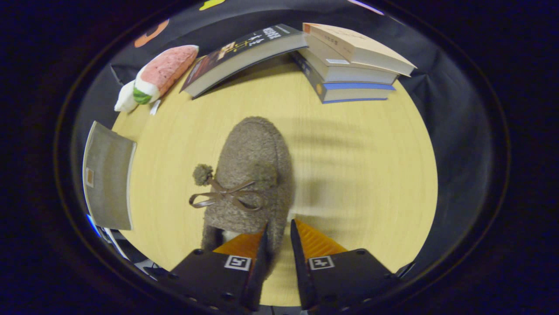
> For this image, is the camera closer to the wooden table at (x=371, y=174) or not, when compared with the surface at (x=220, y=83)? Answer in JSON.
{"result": true}
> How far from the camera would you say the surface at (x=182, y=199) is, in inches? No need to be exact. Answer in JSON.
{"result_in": 7}
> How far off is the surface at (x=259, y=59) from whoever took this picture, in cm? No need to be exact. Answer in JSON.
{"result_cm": 18}
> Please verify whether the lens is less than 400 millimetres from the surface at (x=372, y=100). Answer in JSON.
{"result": true}
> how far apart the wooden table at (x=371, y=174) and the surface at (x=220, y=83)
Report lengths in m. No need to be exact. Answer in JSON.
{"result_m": 0.36}
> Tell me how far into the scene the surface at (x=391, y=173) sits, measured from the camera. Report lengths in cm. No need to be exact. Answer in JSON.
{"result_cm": 18}
